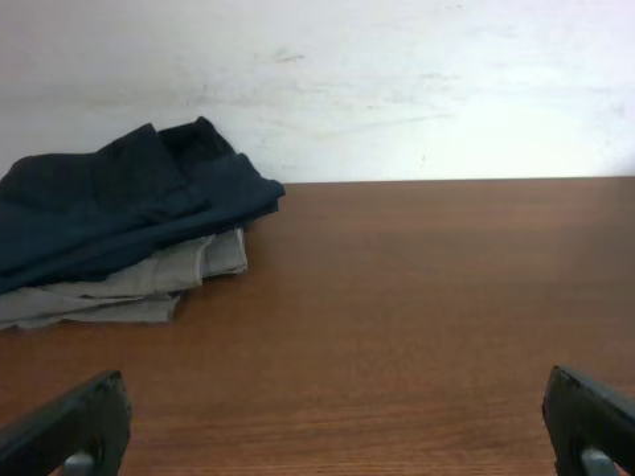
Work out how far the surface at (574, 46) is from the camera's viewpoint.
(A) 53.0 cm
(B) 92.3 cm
A
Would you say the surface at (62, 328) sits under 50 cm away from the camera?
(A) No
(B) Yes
B
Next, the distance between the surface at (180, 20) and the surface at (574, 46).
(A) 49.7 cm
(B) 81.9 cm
A
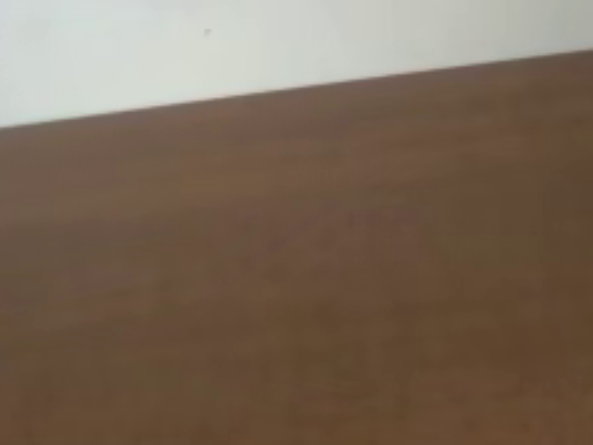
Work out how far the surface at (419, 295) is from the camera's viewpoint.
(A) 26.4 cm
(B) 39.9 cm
B
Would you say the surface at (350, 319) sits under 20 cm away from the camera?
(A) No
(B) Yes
A
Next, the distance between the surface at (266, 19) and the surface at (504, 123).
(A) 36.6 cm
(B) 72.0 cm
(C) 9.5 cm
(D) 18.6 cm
D
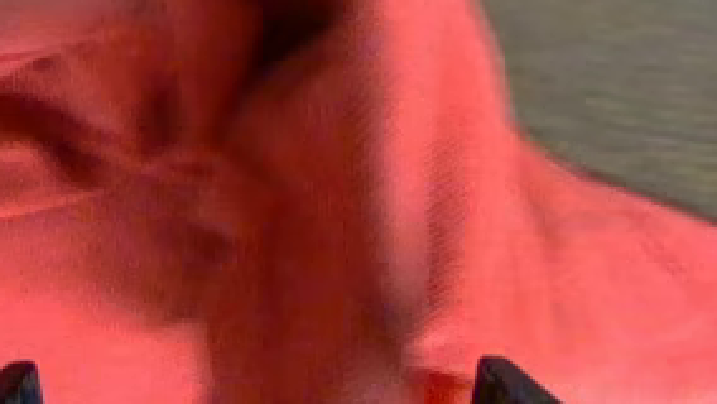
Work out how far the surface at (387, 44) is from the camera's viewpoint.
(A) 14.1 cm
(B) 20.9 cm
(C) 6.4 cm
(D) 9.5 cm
A
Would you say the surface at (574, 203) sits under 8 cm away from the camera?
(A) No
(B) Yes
A
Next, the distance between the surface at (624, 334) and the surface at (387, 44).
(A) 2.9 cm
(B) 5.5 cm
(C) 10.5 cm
C
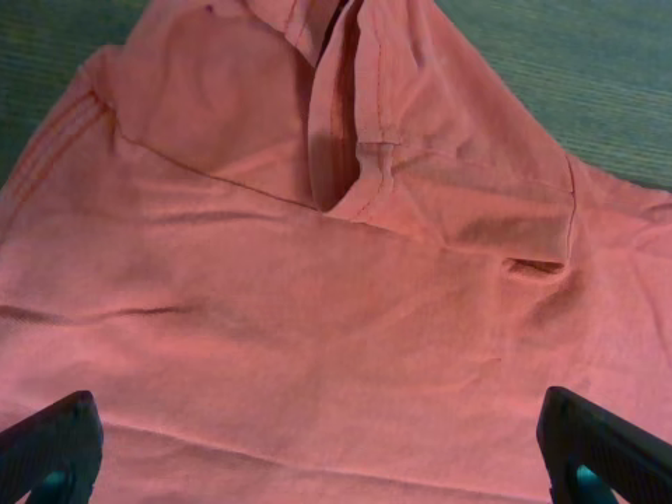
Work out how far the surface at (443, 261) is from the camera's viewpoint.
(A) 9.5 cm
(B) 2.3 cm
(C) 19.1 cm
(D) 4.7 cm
C
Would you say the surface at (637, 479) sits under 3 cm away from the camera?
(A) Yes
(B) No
B
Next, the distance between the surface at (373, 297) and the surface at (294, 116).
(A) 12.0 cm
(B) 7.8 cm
B
